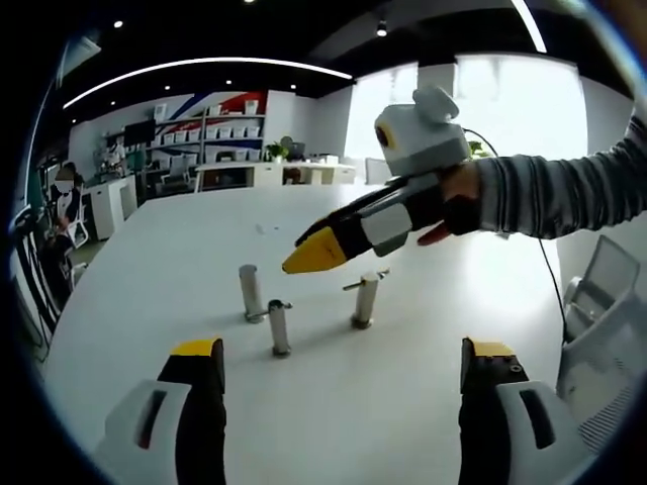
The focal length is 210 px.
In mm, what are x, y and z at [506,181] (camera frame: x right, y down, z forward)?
(144, -56, 134)

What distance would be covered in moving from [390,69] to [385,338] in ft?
14.095

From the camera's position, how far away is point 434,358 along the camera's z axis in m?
0.193

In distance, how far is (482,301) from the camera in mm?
289

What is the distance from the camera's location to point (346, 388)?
0.523 ft

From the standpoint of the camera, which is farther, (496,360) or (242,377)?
(242,377)

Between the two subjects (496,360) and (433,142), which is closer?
(496,360)

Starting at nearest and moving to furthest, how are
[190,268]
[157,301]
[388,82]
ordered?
[157,301]
[190,268]
[388,82]

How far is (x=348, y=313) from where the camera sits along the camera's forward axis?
25.3cm

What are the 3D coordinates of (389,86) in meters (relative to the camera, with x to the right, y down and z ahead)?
(0.925, -2.873, 2.956)

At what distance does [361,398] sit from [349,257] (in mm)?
124

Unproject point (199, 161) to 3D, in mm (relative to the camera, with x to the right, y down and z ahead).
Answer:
(-3052, -1907, 3746)

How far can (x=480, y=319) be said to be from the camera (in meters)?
0.249

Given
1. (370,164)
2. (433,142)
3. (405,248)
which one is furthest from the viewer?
(370,164)

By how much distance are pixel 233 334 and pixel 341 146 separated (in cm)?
477.7

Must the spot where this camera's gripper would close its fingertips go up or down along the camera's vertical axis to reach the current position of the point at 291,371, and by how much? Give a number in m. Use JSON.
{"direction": "down", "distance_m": 0.055}

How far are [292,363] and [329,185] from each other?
42.34 inches

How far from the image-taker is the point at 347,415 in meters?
0.134

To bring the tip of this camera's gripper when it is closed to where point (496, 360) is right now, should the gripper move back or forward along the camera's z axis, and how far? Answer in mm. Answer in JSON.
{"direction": "back", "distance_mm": 49}

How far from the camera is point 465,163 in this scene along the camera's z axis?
150 mm

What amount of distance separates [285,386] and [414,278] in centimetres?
26.9

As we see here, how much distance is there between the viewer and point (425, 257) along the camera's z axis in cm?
42.6

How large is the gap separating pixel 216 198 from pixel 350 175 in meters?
2.825

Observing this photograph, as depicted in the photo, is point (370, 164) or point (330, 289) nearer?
point (330, 289)

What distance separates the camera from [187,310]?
21.0 centimetres

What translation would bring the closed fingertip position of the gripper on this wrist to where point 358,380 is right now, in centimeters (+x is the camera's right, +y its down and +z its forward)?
(1.5, 6.3, 5.3)

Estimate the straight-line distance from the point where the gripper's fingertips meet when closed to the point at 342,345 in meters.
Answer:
0.101
